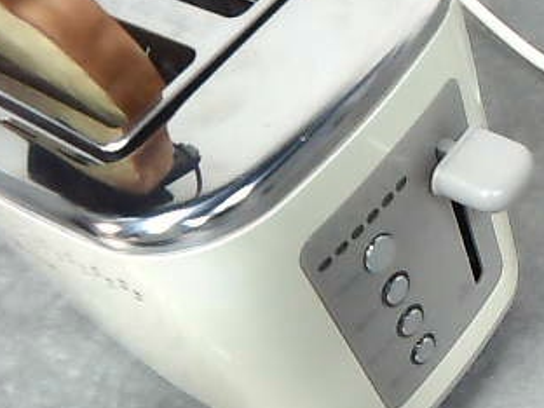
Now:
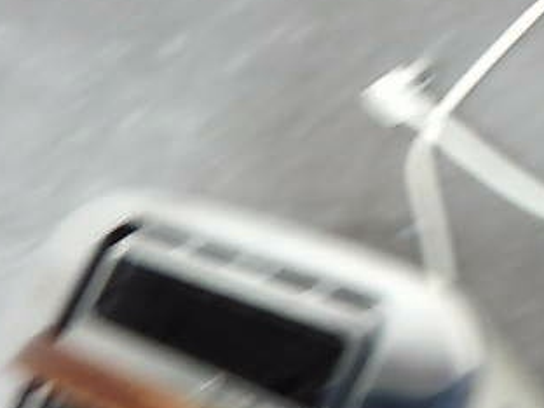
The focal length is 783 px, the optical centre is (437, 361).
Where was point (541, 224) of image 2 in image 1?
[533, 89]
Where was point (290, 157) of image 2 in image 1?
hidden
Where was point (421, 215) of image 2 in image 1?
hidden
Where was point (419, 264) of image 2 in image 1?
hidden
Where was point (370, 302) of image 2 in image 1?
out of view
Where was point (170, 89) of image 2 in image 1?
out of view
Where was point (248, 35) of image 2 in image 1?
out of view
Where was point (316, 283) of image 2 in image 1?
out of view
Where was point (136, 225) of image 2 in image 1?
out of view
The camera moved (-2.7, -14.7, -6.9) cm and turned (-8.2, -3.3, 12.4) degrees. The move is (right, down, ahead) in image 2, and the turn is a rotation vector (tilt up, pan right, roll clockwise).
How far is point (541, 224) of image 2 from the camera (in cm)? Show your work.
Match in image 1: (533, 89)
Lens distortion: small
Without the rotation = (533, 89) rotated by (8.2, 3.3, -12.4) degrees = (509, -67)
Parallax in y = -67 − 224 = -291 px
Pixels from centre = -67 − 361 = -428 px
Depth = (focal length × move down − pixels from centre × move ahead) ÷ parallax = (783 × (-14.7) − (-428) × (-6.9)) ÷ (-291) = (-11510.1 − 2953.2) ÷ (-291) = -14463.3 ÷ (-291) = 49.7 cm
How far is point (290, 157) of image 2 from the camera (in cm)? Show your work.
Match in image 1: hidden, so can't triangulate
Depth ≈ 59.6 cm
